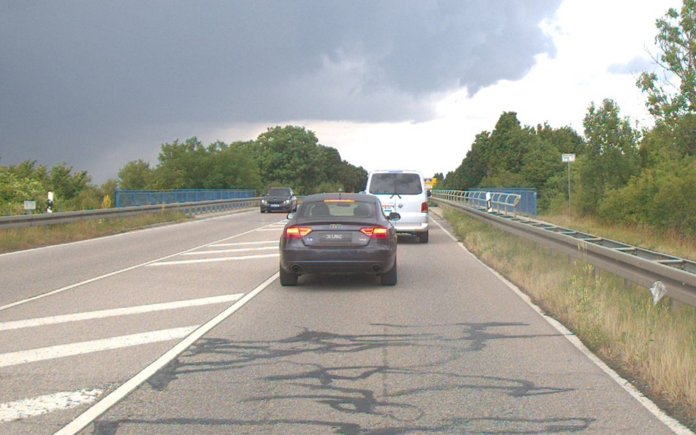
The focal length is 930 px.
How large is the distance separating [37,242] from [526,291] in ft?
49.6

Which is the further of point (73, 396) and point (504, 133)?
point (504, 133)

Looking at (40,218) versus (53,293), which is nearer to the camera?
(53,293)

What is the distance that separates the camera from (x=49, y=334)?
9.96m

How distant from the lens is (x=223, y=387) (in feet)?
24.2

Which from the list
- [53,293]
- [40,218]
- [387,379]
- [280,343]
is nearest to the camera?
[387,379]

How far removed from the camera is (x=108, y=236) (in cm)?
2996

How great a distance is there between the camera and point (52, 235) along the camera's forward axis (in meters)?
26.7

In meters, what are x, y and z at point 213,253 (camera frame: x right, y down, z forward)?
(-3.13, 0.80, 22.15)

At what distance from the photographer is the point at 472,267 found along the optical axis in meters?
17.7

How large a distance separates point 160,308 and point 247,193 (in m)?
58.3

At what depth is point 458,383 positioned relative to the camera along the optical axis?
24.9 ft

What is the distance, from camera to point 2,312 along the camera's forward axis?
38.8 feet

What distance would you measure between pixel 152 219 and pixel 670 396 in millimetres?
31010

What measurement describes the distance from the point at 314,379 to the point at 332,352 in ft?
3.49

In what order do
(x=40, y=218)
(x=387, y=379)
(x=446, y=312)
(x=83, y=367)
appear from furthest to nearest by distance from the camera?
1. (x=40, y=218)
2. (x=446, y=312)
3. (x=83, y=367)
4. (x=387, y=379)

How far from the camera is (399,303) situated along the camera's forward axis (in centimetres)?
1245

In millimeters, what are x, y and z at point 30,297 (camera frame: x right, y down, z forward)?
(-4394, 1053, 13425)

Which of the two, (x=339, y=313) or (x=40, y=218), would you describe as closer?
(x=339, y=313)

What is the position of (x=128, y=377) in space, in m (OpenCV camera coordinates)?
(-1.76, 1.23, 7.76)

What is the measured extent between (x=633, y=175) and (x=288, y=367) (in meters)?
25.7

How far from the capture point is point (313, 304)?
1251 centimetres

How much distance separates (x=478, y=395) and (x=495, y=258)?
1170 centimetres
